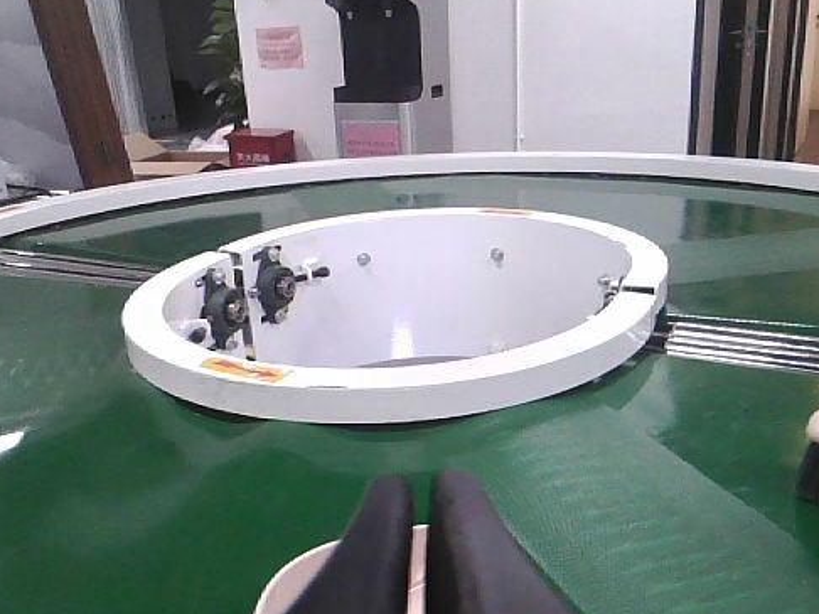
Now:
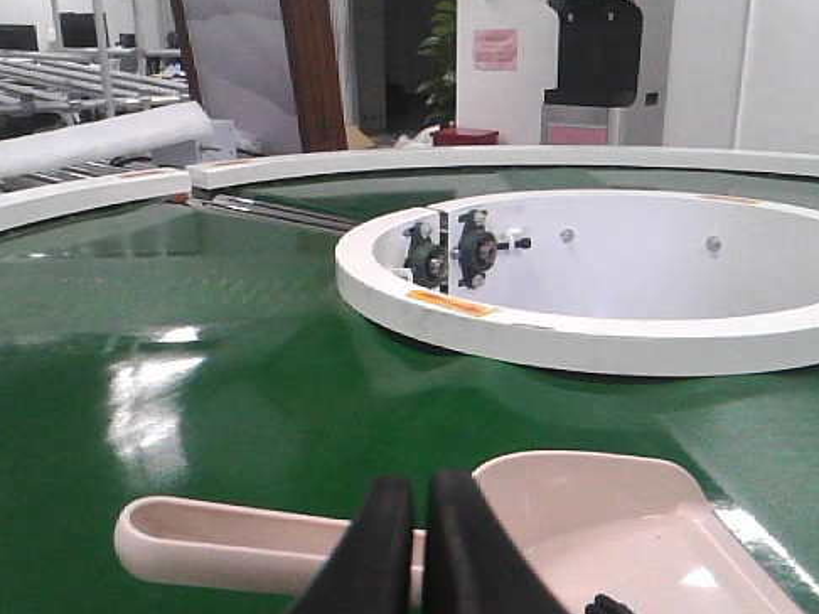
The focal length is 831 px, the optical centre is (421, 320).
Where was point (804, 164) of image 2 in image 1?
[573, 161]
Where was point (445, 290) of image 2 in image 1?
[248, 333]
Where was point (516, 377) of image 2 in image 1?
[318, 435]
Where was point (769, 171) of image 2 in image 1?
[543, 170]
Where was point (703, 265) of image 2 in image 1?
[491, 275]
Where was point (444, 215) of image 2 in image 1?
[236, 256]
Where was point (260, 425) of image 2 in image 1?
[54, 538]
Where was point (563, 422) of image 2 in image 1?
[364, 482]
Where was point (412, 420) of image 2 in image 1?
[215, 505]
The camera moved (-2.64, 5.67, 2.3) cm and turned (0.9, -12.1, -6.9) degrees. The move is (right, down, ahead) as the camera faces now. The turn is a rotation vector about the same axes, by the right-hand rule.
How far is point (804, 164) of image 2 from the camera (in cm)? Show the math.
Same point in image 1: (573, 161)
Lens distortion: small
Without the rotation = (573, 161) rotated by (-0.9, 12.1, 6.9) degrees = (782, 196)
Parallax in y = 196 - 164 = 32 px
Pixels from centre = 196 - 320 = -124 px
Depth = (focal length * move down - pixels from centre * move ahead) / parallax = (831 * 5.67 - (-124) * 2.3) / 32 = (4711.77 - (-285.2)) / 32 = 4996.97 / 32 = 156.2 cm
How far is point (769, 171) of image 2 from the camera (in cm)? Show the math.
Same point in image 1: (543, 170)
Lens distortion: small
Without the rotation = (543, 170) rotated by (-0.9, 12.1, 6.9) degrees = (748, 203)
Parallax in y = 203 - 171 = 32 px
Pixels from centre = 203 - 320 = -117 px
Depth = (focal length * move down - pixels from centre * move ahead) / parallax = (831 * 5.67 - (-117) * 2.3) / 32 = (4711.77 - (-269.1)) / 32 = 4980.87 / 32 = 155.7 cm
